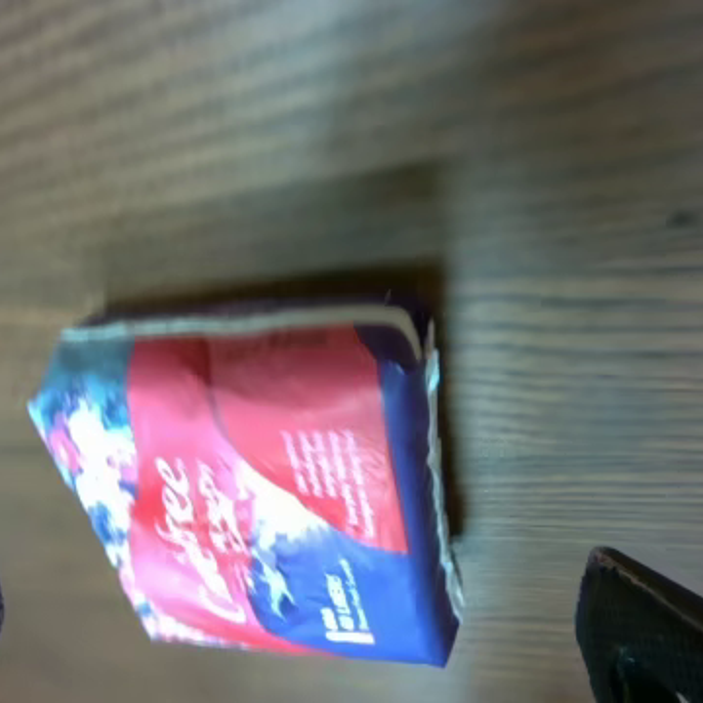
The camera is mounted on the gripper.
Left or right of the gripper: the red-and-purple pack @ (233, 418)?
Left for the red-and-purple pack @ (233, 418).
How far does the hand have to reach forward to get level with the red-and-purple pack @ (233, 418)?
Something like 8 cm.
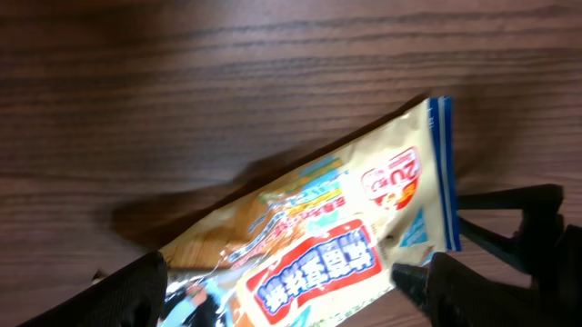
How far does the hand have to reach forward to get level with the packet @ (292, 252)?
Something like 7 cm.
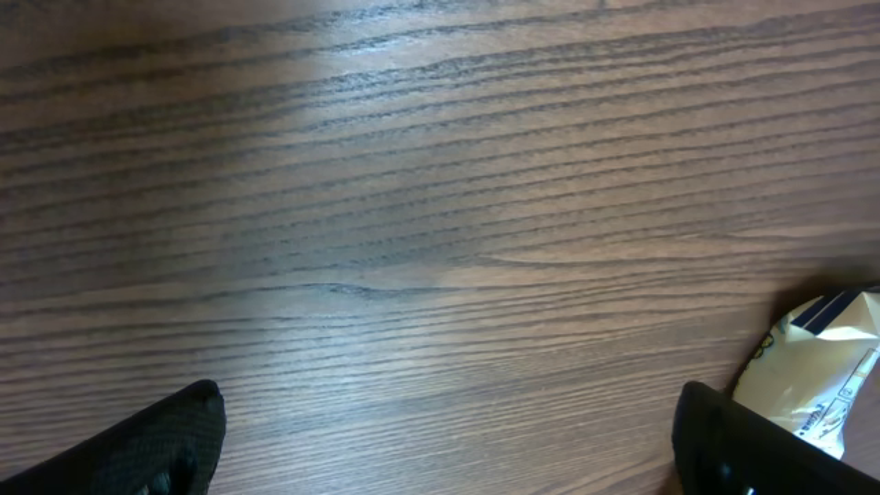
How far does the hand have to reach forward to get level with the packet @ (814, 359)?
Something like 14 cm.
